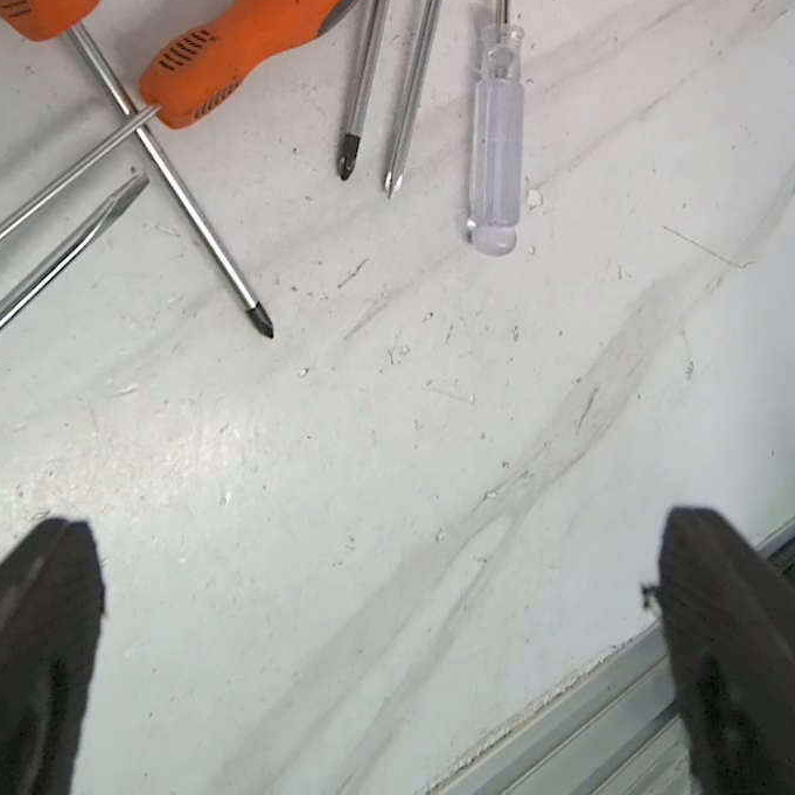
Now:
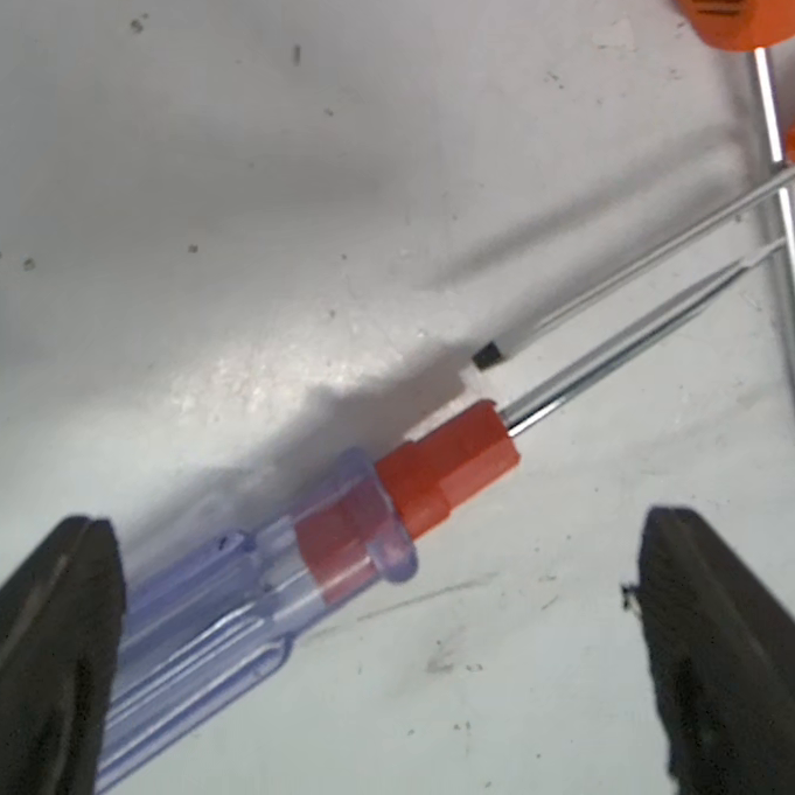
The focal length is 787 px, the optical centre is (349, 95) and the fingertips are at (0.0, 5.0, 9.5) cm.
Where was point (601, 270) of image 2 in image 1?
out of view
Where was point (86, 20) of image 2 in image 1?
out of view
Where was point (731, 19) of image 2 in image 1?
[29, 16]
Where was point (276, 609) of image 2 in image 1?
out of view
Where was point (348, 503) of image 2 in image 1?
out of view
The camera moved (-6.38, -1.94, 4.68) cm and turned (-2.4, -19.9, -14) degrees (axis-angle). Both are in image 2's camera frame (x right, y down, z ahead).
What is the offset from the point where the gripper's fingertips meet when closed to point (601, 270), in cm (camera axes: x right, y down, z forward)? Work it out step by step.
In image 1: out of view, so can't triangulate
Depth by eye ~ 14.8 cm
Right of the camera ~ 4.7 cm
Down from the camera ~ 3.1 cm
From the fingertips = (right, down, depth) - fingertips = (4.7, 3.1, 14.8) - (0.0, 5.0, 9.5) = (4.7, -1.9, 5.3) cm
Would closing now pinch that exact spot? no
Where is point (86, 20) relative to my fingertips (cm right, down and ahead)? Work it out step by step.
In image 1: out of view, so can't triangulate
Depth by eye ~ 11.0 cm
Right of the camera = (x - centre x) * depth / focal length = (86 - 349) * 11.0 / 787 = -3.7 cm
Down from the camera = (y - centre y) * depth / focal length = (20 - 95) * 11.0 / 787 = -1.0 cm
From the fingertips = (right, down, depth) - fingertips = (-3.7, -1.0, 11.0) - (0.0, 5.0, 9.5) = (-3.7, -6.0, 1.5) cm
Would closing now pinch that exact spot? no
